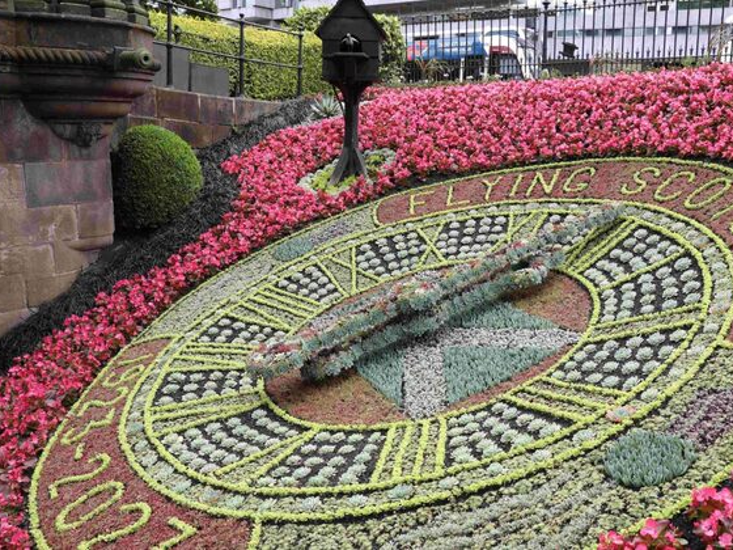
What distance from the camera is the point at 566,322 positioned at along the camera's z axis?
4850 millimetres

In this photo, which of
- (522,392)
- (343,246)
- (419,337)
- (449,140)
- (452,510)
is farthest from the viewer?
(449,140)

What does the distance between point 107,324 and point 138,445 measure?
206cm

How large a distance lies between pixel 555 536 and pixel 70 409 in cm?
387

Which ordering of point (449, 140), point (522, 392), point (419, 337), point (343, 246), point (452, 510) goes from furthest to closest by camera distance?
point (449, 140) → point (343, 246) → point (419, 337) → point (522, 392) → point (452, 510)

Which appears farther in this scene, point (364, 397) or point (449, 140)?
point (449, 140)

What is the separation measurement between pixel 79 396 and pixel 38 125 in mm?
2409

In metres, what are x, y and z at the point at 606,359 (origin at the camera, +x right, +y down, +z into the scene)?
(1.35, 0.48, 4.28)

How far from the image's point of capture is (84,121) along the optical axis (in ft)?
22.4

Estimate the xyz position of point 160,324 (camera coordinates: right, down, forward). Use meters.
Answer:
(-1.69, 0.40, 6.46)

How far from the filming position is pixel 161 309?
264 inches

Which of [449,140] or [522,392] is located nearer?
[522,392]

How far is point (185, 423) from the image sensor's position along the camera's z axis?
4883 mm

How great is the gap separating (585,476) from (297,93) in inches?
373

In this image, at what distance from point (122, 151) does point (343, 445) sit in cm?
458

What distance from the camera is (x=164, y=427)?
490 centimetres

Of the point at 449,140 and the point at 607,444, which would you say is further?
the point at 449,140

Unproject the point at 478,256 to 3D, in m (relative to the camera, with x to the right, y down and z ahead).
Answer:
(0.87, -0.15, 5.92)

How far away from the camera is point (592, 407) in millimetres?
3867

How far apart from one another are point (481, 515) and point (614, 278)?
2.35 m

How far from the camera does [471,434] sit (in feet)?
13.0

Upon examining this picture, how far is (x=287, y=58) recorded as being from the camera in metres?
12.7

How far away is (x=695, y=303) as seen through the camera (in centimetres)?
446
